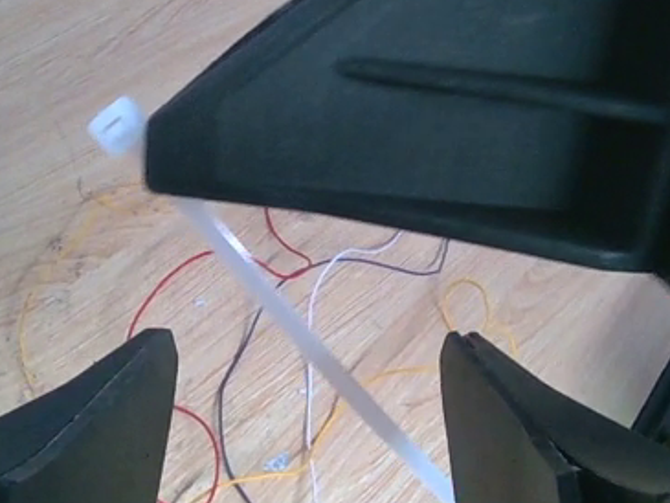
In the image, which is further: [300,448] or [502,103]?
[300,448]

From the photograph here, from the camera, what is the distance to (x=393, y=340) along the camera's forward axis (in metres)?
0.479

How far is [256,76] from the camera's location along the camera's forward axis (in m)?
0.113

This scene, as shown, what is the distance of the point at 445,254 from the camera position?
1.732ft

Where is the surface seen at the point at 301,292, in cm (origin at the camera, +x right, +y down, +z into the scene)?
(-2.2, 2.7, 47.0)

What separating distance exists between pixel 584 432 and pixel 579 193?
45 mm

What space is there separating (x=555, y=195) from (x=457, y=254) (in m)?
0.415

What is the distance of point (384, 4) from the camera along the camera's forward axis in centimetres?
11.1

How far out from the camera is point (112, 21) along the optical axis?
1.684ft

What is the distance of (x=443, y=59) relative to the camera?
11.4 cm

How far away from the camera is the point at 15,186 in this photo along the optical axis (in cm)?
42.9

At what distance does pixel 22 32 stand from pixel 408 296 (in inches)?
12.58

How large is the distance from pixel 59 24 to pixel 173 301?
22.0 centimetres

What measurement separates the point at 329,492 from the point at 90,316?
0.173 metres

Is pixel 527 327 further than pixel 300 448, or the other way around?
pixel 527 327

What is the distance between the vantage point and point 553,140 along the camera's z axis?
119 mm

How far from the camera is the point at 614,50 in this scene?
0.113m

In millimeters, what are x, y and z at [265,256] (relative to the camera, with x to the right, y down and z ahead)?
(-46, 3, 473)

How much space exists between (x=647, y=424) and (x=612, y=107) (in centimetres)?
47.3

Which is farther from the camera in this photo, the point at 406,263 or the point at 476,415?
the point at 406,263

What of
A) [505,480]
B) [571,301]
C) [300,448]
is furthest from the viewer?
[571,301]

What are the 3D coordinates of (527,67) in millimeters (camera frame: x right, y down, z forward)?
(30, -29, 114)

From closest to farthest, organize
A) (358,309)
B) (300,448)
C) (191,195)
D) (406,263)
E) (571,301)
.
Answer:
1. (191,195)
2. (300,448)
3. (358,309)
4. (406,263)
5. (571,301)
